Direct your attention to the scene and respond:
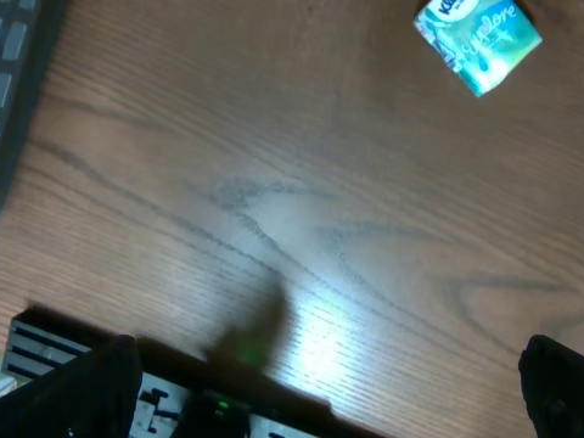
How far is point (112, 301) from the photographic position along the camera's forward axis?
0.382 m

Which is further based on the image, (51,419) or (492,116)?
(492,116)

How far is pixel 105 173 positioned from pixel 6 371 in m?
0.216

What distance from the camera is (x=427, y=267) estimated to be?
333 millimetres

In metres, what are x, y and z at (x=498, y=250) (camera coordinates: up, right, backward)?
(-0.026, 0.176, -0.322)

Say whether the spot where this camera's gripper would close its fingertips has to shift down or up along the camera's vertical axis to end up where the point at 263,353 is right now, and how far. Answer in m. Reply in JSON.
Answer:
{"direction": "down", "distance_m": 0.092}

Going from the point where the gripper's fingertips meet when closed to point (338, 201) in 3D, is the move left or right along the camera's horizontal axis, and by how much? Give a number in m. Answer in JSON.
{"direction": "right", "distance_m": 0.033}

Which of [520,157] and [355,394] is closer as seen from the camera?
[520,157]

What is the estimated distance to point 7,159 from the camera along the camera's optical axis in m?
0.358

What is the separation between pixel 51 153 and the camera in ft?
1.177

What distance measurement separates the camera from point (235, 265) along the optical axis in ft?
1.172

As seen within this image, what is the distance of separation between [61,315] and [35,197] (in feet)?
0.373

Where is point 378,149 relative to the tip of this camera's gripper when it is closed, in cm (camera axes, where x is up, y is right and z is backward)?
(9.1, 6.4, -22.4)

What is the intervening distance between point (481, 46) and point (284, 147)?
164mm

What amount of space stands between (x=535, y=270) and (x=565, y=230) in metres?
0.041

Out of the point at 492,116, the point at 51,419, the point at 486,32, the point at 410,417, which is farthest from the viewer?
the point at 410,417

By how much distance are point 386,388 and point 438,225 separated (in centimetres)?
16.2

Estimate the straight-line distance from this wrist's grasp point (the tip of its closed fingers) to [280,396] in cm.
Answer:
31.5

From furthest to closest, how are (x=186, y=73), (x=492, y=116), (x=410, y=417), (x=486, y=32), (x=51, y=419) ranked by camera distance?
(x=410, y=417), (x=186, y=73), (x=492, y=116), (x=486, y=32), (x=51, y=419)

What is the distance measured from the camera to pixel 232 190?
343mm

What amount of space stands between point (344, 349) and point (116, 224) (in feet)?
0.771

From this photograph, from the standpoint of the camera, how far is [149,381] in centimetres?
36.1

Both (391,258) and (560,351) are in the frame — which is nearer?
(560,351)

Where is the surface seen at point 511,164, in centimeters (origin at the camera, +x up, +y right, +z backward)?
(4.4, 17.9, -30.6)

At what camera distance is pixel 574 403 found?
0.221 ft

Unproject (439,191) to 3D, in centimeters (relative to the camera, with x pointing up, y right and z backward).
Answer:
(2.3, 12.3, -31.9)

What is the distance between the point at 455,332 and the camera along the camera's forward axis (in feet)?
1.123
